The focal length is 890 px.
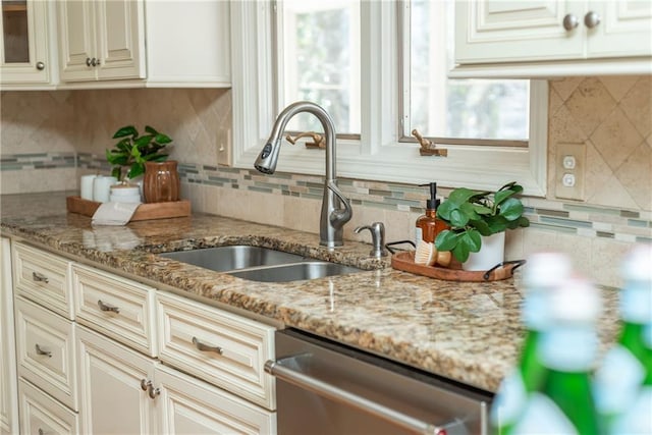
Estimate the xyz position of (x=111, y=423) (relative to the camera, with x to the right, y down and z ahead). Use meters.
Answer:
(-0.60, 0.57, 2.48)

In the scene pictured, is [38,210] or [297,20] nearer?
[38,210]

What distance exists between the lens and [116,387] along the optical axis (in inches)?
95.4

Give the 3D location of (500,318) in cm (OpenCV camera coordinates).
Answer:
(31, 18, 158)

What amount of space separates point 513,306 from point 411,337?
305 mm

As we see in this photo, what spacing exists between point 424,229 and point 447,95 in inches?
120

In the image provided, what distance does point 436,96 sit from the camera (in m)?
4.98

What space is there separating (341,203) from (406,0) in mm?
576

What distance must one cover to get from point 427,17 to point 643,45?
12.3 feet

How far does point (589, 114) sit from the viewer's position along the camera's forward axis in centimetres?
187

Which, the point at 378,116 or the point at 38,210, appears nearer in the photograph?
the point at 378,116

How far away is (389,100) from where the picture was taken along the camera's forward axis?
246cm

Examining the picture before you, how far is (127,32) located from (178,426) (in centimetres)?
135

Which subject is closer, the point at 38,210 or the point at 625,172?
the point at 625,172

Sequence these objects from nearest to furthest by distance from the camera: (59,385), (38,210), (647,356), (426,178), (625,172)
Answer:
(647,356), (625,172), (426,178), (59,385), (38,210)

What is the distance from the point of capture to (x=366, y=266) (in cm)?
222

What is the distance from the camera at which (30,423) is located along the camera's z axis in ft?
10.1

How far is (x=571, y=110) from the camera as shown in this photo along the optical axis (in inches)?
75.3

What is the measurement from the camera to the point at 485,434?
132cm

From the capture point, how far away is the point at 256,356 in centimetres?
185

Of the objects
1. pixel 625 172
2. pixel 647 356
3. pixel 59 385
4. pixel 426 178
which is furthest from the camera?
pixel 59 385

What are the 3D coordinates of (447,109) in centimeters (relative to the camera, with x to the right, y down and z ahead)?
(68, -60, 497)

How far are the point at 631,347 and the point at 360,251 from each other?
1.66 metres
